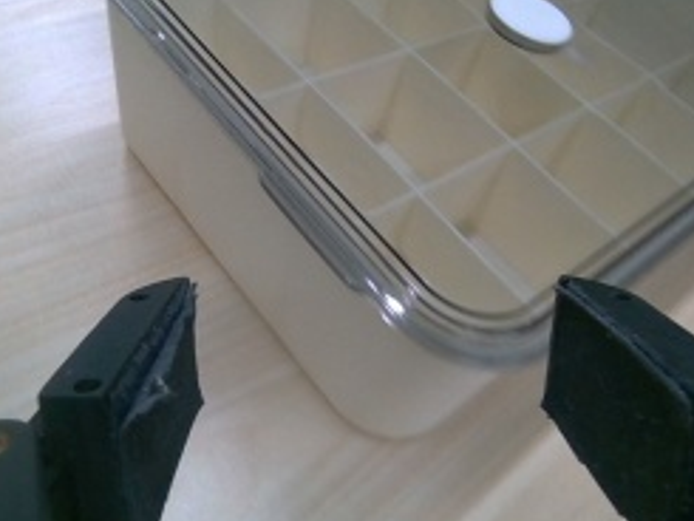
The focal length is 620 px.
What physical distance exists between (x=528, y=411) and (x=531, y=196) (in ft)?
0.281

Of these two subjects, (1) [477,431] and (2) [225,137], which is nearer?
(2) [225,137]

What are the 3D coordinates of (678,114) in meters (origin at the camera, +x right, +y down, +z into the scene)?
(0.160, -0.070, 0.308)

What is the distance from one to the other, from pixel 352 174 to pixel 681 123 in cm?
17.6

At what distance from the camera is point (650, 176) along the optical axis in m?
0.270

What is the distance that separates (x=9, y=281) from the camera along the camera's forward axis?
210mm

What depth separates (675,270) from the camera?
313 mm

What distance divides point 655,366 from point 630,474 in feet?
0.051

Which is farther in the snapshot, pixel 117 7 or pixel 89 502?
pixel 117 7

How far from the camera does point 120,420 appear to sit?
0.068m

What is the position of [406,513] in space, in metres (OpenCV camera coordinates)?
(0.019, 0.084, 0.201)

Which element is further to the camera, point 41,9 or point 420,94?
point 41,9

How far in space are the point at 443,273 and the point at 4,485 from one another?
0.178 m

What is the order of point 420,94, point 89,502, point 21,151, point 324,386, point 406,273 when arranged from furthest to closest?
1. point 420,94
2. point 21,151
3. point 324,386
4. point 406,273
5. point 89,502

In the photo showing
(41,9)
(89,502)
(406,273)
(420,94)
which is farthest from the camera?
(41,9)

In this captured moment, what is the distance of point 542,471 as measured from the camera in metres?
0.225

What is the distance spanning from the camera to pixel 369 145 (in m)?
0.228

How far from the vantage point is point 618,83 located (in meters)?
0.321

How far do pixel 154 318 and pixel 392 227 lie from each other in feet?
0.474

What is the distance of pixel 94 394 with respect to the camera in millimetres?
65

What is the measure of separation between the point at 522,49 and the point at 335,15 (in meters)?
0.098

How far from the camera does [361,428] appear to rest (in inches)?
8.42

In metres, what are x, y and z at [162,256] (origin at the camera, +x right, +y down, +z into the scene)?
(-0.071, -0.002, 0.234)
